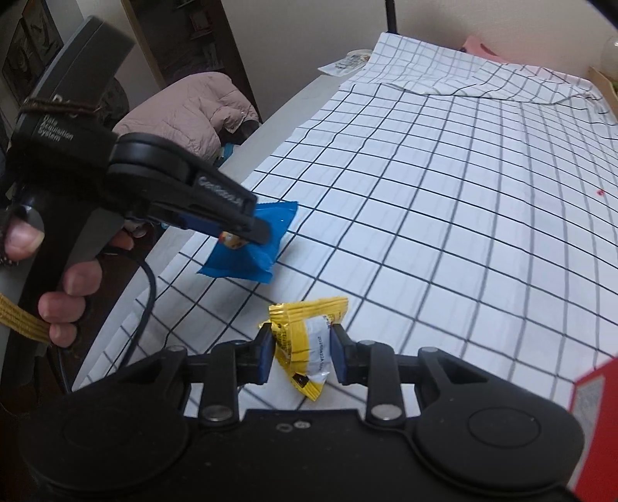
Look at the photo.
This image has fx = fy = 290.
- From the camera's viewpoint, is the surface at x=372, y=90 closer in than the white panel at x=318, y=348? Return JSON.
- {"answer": false}
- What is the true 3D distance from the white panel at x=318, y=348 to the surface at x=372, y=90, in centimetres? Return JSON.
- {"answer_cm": 51.5}
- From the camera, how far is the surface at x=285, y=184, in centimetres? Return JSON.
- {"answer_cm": 35.4}
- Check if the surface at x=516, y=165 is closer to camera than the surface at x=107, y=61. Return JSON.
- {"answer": false}
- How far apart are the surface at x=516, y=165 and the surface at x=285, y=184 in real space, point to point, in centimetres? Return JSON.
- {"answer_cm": 32.1}
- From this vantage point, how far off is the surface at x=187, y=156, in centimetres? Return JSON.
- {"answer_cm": 11.1}
